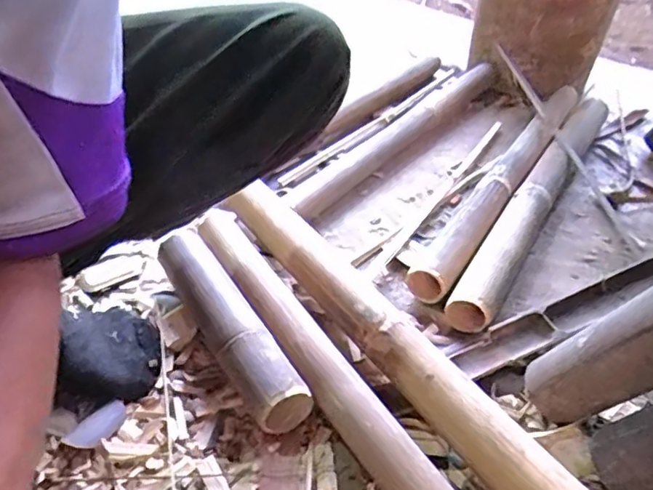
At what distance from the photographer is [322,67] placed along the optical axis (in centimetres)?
45.6

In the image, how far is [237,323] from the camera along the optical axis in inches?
22.41

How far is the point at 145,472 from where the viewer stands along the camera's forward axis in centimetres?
50.0

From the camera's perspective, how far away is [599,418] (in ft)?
1.844

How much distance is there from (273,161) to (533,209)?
1.374 feet

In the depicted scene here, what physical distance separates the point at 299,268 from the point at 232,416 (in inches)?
7.09

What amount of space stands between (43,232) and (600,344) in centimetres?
44.4

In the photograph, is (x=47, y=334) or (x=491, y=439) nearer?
(x=47, y=334)

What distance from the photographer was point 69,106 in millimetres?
251

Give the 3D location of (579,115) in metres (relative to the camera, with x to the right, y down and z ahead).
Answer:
(0.471, -0.241, 1.065)

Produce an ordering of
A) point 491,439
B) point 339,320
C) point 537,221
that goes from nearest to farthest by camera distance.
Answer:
point 491,439
point 339,320
point 537,221

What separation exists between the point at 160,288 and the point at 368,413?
306 mm

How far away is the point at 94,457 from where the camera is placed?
0.507 m

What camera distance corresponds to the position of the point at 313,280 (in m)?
0.628

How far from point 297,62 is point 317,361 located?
0.883 ft

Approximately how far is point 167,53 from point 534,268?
1.697 feet

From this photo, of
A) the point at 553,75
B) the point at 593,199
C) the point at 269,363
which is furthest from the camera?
the point at 553,75

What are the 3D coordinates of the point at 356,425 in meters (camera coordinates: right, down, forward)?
(0.026, 0.156, 0.496)

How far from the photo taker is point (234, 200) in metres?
0.741

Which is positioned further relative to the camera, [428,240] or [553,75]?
[553,75]

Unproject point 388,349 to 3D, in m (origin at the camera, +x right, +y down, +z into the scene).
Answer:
(0.059, 0.099, 0.542)

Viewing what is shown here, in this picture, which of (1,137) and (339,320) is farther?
(339,320)

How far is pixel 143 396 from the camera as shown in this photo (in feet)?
1.834
